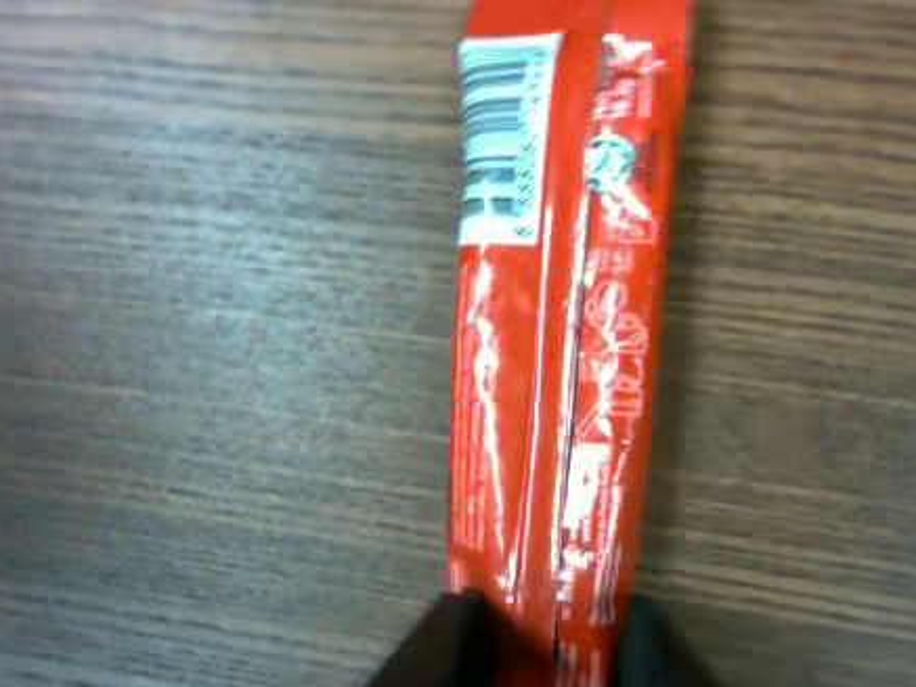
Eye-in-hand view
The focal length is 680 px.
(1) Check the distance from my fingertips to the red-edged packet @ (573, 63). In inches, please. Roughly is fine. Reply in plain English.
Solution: Distance from the fingertips to the red-edged packet: 3 inches.
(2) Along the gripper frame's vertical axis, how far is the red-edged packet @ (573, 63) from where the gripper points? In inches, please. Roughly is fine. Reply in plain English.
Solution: Move the gripper 3 inches up.
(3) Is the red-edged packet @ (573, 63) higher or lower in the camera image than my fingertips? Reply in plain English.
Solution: The red-edged packet @ (573, 63) is higher in the camera image.
